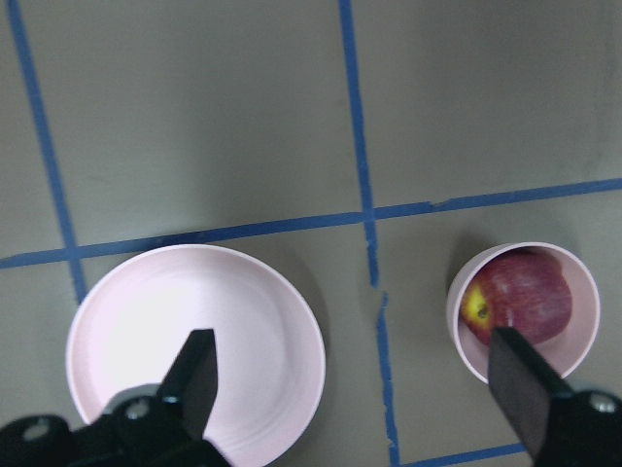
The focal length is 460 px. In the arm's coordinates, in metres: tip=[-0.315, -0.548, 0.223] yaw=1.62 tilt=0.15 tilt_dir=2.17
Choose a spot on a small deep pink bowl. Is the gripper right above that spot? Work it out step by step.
Small deep pink bowl: at (565, 350)
Spot straight below the gripper: (304, 244)
Gap right in the image ≈ 0.211 m
Gap up in the image ≈ -0.090 m
Image right, in the arm's axes = (cos(yaw), sin(yaw)) = (cos(1.62), sin(1.62)) = (-0.049, 0.999)
Image up, in the arm's axes = (-sin(yaw), cos(yaw)) = (-0.999, -0.049)
Move = gap right × image right + gap up × image up = 0.211 × (-0.049, 0.999) + (-0.090) × (-0.999, -0.049) = (0.080, 0.215) m
Target = tip + move = (-0.315, -0.548) + (0.080, 0.215) = (-0.235, -0.333) m
Length of the move = √(0.080² + 0.215²) = 0.229 m
Lined up (within 0.02 m)? 0.229 ≥ 0.02, so no
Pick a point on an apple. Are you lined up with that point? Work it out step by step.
Apple: at (521, 292)
Spot straight below the gripper: (304, 244)
Gap right in the image ≈ 0.158 m
Gap up in the image ≈ -0.033 m
Image right, in the arm's axes = (cos(yaw), sin(yaw)) = (cos(1.62), sin(1.62)) = (-0.049, 0.999)
Image up, in the arm's axes = (-sin(yaw), cos(yaw)) = (-0.999, -0.049)
Move = gap right × image right + gap up × image up = 0.158 × (-0.049, 0.999) + (-0.033) × (-0.999, -0.049) = (0.025, 0.159) m
Target = tip + move = (-0.315, -0.548) + (0.025, 0.159) = (-0.290, -0.389) m
Length of the move = √(0.025² + 0.159²) = 0.161 m
Lined up (within 0.02 m)? 0.161 ≥ 0.02, so no
